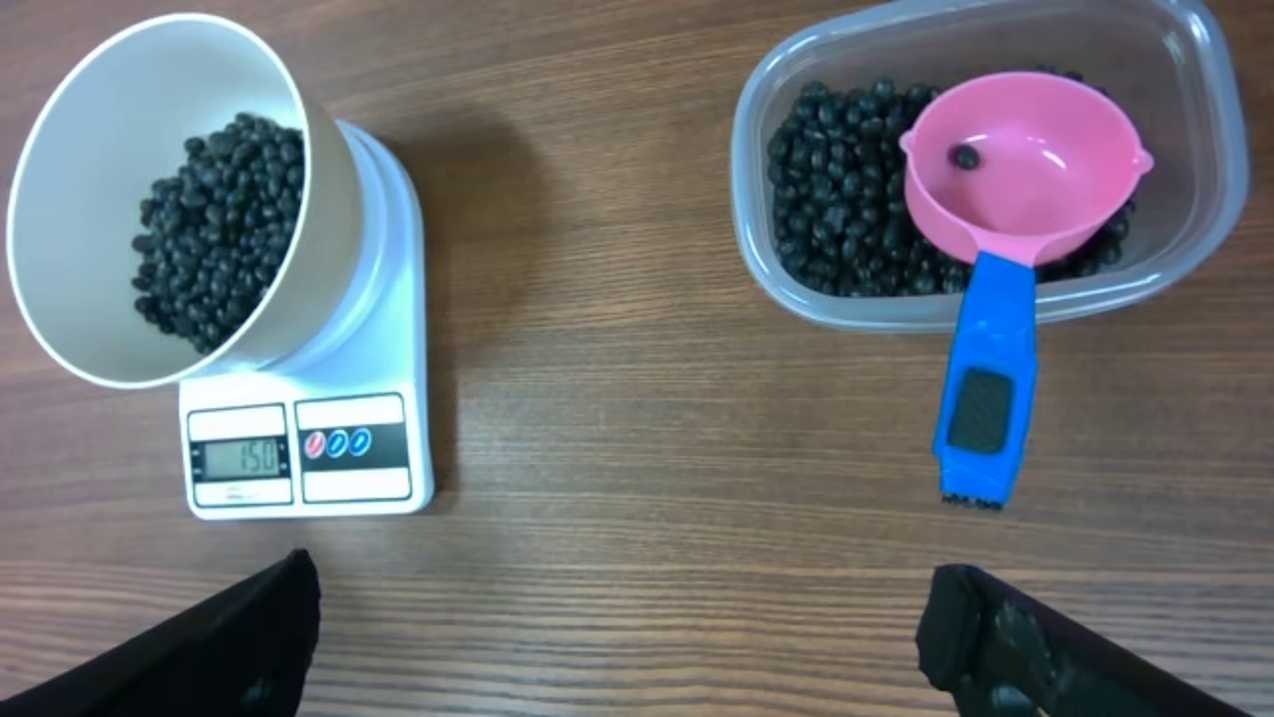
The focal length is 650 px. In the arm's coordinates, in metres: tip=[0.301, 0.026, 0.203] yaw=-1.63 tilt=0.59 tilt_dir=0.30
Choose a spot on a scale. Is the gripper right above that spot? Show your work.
Scale: pixel (307, 427)
Going straight down, the gripper lands at: (735, 484)
Gap right in the picture ≈ -0.224 m
Gap up in the picture ≈ 0.026 m
Picture right, in the arm's axes = (cos(yaw), sin(yaw)) = (cos(-1.63), sin(-1.63)) = (-0.059, -0.998)
Picture up, in the arm's axes = (-sin(yaw), cos(yaw)) = (0.998, -0.059)
Move = gap right × picture right + gap up × picture up = -0.224 × (-0.059, -0.998) + 0.026 × (0.998, -0.059) = (0.039, 0.222) m
New position = tip + move = (0.301, 0.026) + (0.039, 0.222) = (0.340, 0.248) m
Distance to move = √(0.039² + 0.222²) = 0.225 m
Lined up (within 0.02 m)? 0.225 ≥ 0.02, so no
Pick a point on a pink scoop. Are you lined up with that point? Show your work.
Pink scoop: pixel (1020, 208)
Going straight down, the gripper lands at: (735, 484)
Gap right in the picture ≈ 0.115 m
Gap up in the picture ≈ 0.113 m
Picture right, in the arm's axes = (cos(yaw), sin(yaw)) = (cos(-1.63), sin(-1.63)) = (-0.059, -0.998)
Picture up, in the arm's axes = (-sin(yaw), cos(yaw)) = (0.998, -0.059)
Move = gap right × picture right + gap up × picture up = 0.115 × (-0.059, -0.998) + 0.113 × (0.998, -0.059) = (0.106, -0.121) m
New position = tip + move = (0.301, 0.026) + (0.106, -0.121) = (0.407, -0.095) m
Distance to move = √(0.106² + (-0.121)²) = 0.161 m
Lined up (within 0.02 m)? 0.161 ≥ 0.02, so no
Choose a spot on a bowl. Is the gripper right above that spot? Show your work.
Bowl: pixel (184, 70)
Going straight down, the gripper lands at: (735, 484)
Gap right in the picture ≈ -0.255 m
Gap up in the picture ≈ 0.195 m
Picture right, in the arm's axes = (cos(yaw), sin(yaw)) = (cos(-1.63), sin(-1.63)) = (-0.059, -0.998)
Picture up, in the arm's axes = (-sin(yaw), cos(yaw)) = (0.998, -0.059)
Move = gap right × picture right + gap up × picture up = -0.255 × (-0.059, -0.998) + 0.195 × (0.998, -0.059) = (0.210, 0.243) m
New position = tip + move = (0.301, 0.026) + (0.210, 0.243) = (0.511, 0.269) m
Distance to move = √(0.210² + 0.243²) = 0.321 m
Lined up (within 0.02 m)? 0.321 ≥ 0.02, so no
